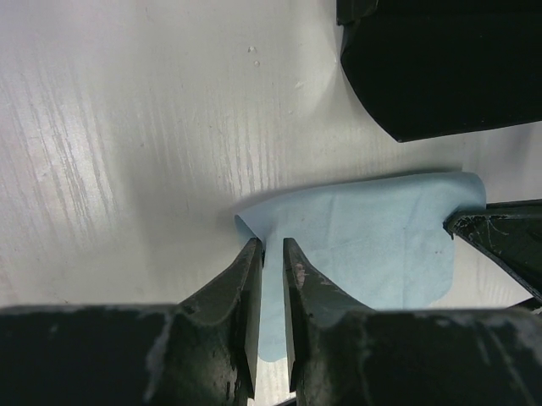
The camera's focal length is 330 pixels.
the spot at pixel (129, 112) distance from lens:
4.9 inches.
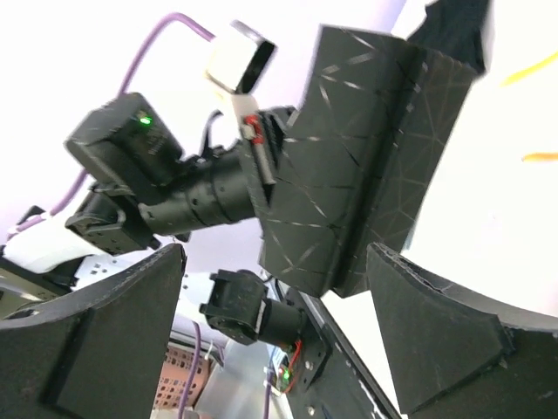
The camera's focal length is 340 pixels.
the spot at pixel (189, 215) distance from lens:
10.5 inches.
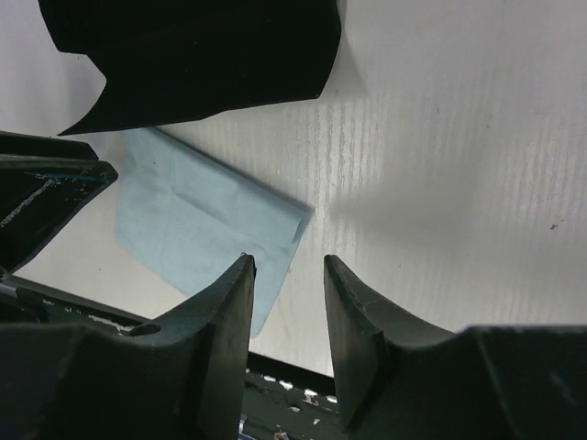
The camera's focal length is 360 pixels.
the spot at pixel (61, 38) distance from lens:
7.8 inches.
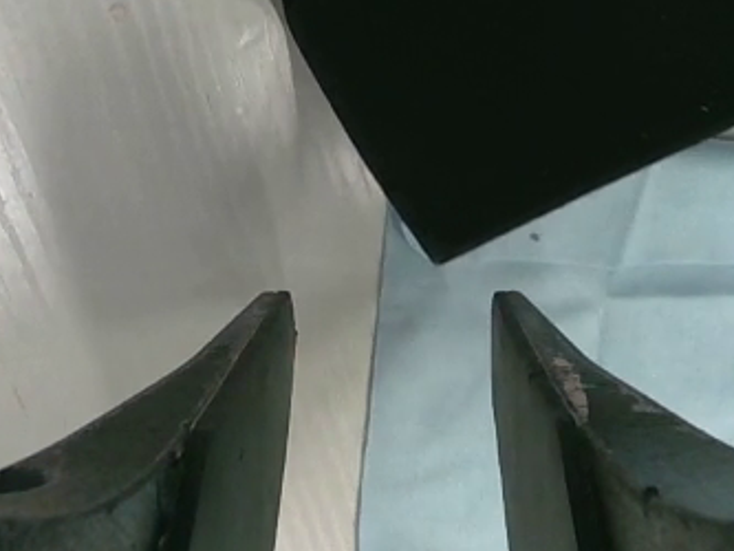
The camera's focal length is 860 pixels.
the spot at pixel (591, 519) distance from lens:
2.9 inches.
